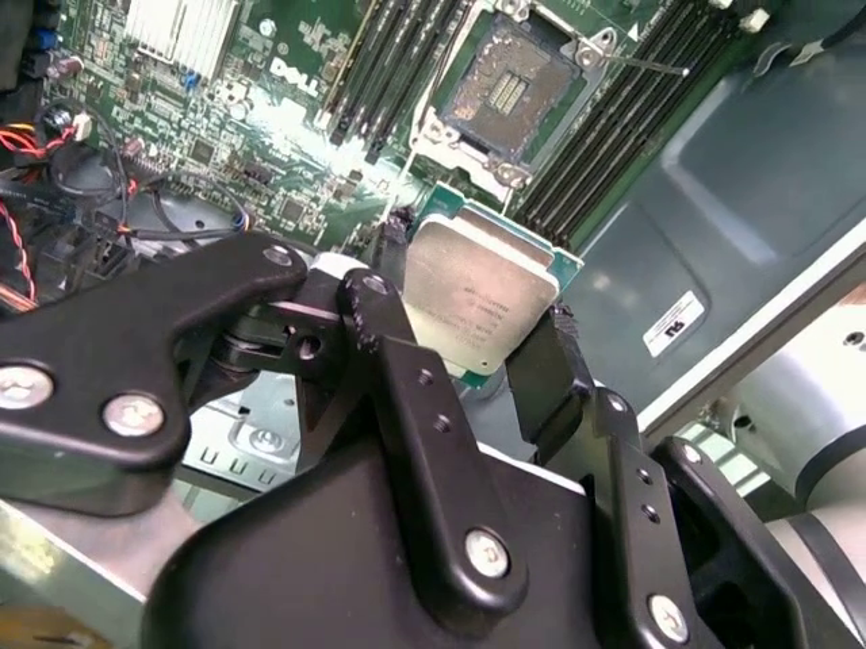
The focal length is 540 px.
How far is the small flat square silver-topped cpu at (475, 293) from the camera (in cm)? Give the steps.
Real size: about 4.2 cm
Edge pixels: (406, 253), (534, 327)
Size in the image = sqrt((534 - 406)^2 + (327 - 253)^2) = 148 px
Depth = focal length * real size / size in the image = 540 * 4.2 / 148 = 15.3 cm
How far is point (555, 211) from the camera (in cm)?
31.8
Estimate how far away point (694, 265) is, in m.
0.236
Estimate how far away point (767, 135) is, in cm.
23.4
